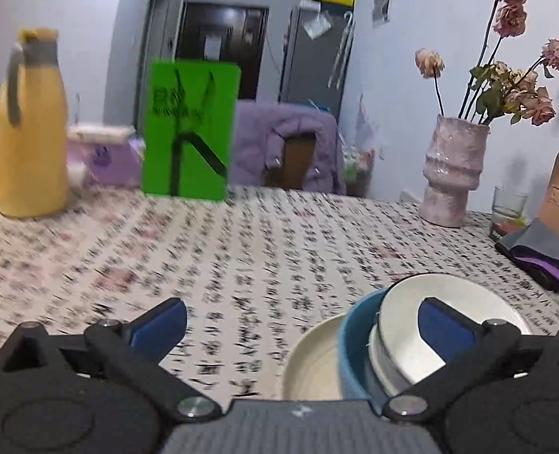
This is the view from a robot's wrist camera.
Q: Quick check: how far is pixel <378, 92> from pixel <337, 101> in centimeters? A rough figure will do.
A: 98
Q: Which one is more distant from the lens: pixel <337, 101> or pixel <325, 215>?
A: pixel <337, 101>
Q: camera to pixel <520, 130> distance pls
In centimeters, please. A rough figure will do.
A: 92
Q: Distance between pixel <265, 344> and pixel <101, 123> please
In centimeters, please. A rough figure will do.
A: 287
Q: I need to know: is pixel <101, 123> nearer the camera than pixel <265, 344> is? (Y/N)
A: N
Q: is pixel <197, 385> nearer to camera compared to pixel <378, 92>
(Y/N)
A: Y
